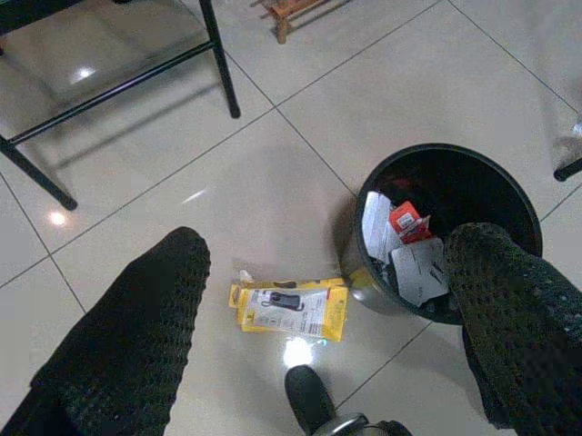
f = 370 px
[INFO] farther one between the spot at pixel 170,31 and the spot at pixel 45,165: The spot at pixel 170,31.
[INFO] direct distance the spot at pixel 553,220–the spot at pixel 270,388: 66.2 centimeters.
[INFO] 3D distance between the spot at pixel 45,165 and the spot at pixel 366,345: 70.6 centimeters.
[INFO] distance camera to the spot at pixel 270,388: 64.5 centimeters.
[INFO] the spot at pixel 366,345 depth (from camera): 66.1 centimeters.
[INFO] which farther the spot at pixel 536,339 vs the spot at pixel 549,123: The spot at pixel 549,123.
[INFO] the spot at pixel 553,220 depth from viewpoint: 76.7 centimeters.
